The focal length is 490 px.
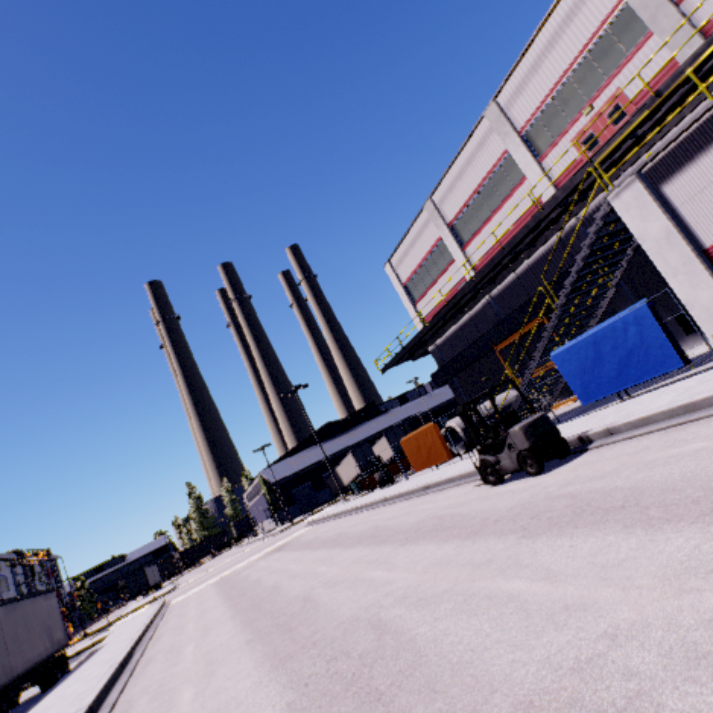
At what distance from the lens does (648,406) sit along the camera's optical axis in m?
10.8

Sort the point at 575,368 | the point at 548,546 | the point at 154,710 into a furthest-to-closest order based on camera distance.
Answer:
the point at 575,368 > the point at 154,710 > the point at 548,546

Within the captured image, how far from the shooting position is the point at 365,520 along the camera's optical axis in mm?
21464

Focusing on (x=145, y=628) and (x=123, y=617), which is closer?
(x=145, y=628)

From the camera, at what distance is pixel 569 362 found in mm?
15268

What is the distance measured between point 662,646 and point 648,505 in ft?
9.72

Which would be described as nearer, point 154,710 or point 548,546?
point 548,546

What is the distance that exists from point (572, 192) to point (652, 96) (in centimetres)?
540

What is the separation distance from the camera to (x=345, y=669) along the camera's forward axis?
19.7 ft

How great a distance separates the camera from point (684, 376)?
13409 millimetres

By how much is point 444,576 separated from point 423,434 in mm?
17444

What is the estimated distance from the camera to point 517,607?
514cm

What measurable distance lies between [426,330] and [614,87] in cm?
1662

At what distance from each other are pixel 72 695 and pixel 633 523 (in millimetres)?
14885

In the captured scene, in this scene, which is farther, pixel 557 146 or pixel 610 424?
pixel 557 146

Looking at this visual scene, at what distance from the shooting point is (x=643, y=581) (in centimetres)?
429

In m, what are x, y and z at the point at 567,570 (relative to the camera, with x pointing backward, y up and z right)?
(-5.34, -2.26, 2.28)

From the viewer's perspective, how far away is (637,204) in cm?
1151

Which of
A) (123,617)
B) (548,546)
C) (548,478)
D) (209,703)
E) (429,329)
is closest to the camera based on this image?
(548,546)

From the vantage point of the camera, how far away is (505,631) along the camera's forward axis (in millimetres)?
4773

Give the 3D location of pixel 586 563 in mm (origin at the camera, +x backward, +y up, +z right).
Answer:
(-5282, -2160, 2449)

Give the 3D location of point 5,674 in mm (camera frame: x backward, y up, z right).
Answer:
(-18373, -10894, -12132)

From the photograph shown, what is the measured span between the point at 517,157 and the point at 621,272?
1057 cm
